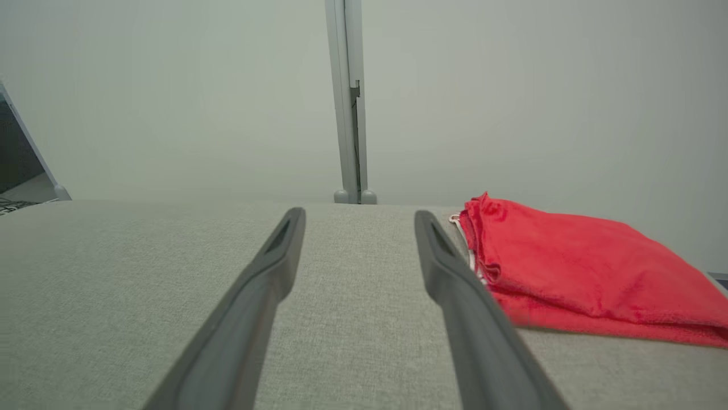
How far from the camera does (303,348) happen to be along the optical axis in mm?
201

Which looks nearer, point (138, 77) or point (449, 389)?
point (449, 389)

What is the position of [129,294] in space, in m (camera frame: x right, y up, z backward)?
(-0.219, -0.088, -0.255)

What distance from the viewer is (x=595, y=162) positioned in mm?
567

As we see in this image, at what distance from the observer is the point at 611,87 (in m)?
0.496

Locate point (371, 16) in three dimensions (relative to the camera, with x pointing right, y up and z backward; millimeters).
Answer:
(18, 344, -510)

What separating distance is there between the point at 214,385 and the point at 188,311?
0.744ft

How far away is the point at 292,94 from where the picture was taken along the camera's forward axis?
606 mm

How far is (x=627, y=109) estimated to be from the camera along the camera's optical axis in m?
0.509

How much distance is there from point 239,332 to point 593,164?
2.409ft

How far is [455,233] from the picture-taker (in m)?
0.325

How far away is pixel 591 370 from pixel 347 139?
1.839ft

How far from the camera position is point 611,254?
0.242 m

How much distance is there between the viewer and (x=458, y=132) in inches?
23.10

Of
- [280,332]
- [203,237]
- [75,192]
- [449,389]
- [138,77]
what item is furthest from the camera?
[75,192]

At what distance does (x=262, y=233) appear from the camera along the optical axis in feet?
1.114

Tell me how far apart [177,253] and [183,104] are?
0.507 metres

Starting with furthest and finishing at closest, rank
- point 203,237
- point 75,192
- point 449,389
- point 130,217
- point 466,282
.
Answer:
1. point 75,192
2. point 130,217
3. point 203,237
4. point 449,389
5. point 466,282

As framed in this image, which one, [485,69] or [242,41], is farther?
[242,41]

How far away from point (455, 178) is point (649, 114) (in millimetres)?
381

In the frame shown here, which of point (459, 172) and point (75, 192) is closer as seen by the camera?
point (459, 172)

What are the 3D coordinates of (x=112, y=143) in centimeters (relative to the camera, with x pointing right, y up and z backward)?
(-69.3, 16.1, -75.1)

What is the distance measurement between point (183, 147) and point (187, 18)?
0.305 metres
